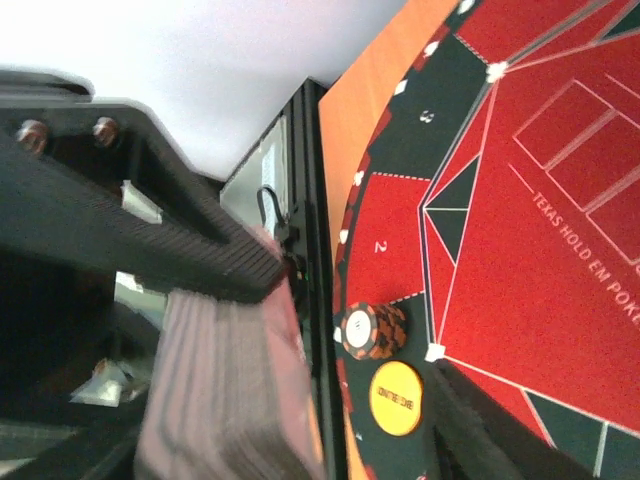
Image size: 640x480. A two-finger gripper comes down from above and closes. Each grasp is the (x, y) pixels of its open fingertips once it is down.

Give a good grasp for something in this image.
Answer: [[373, 375], [386, 291]]

